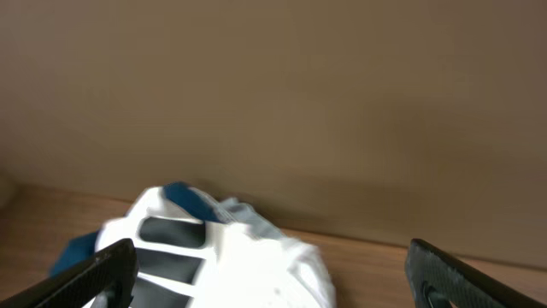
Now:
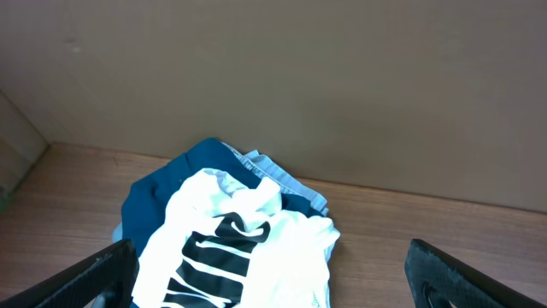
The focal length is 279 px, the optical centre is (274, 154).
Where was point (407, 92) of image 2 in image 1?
[423, 124]
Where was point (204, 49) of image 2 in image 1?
[129, 75]
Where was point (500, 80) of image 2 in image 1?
out of view
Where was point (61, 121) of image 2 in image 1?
[21, 163]
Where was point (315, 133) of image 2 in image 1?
[301, 178]
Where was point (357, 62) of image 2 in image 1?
[337, 82]
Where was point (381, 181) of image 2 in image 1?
[403, 238]
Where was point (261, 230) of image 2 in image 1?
out of view
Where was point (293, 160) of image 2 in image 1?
[282, 210]
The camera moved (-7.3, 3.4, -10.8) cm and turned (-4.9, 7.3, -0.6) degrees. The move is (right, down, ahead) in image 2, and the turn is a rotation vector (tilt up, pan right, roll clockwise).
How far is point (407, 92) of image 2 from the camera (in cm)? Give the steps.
Same point in image 1: (423, 124)
Lens distortion: small
Without the rotation = (423, 124) rotated by (4.9, -7.3, 0.6) degrees = (382, 103)
Shift in x = 382 - 407 = -25 px
Pixels from centre = 382 - 274 = 108 px
Depth = (focal length * move right - pixels from centre * move ahead) / shift = (279 * (-7.3) - 108 * (-10.8)) / (-25) = (-2036.7 - (-1166.4)) / (-25) = -870.3 / (-25) = 34.8 cm
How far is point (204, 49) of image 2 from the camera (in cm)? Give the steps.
Same point in image 1: (129, 75)
Lens distortion: small
Without the rotation = (129, 75) rotated by (4.9, -7.3, 0.6) degrees = (76, 39)
Shift in x = 76 - 204 = -128 px
Pixels from centre = 76 - 274 = -198 px
Depth = (focal length * move right - pixels from centre * move ahead) / shift = (279 * (-7.3) - (-198) * (-10.8)) / (-128) = (-2036.7 - 2138.4) / (-128) = -4175.1 / (-128) = 32.6 cm
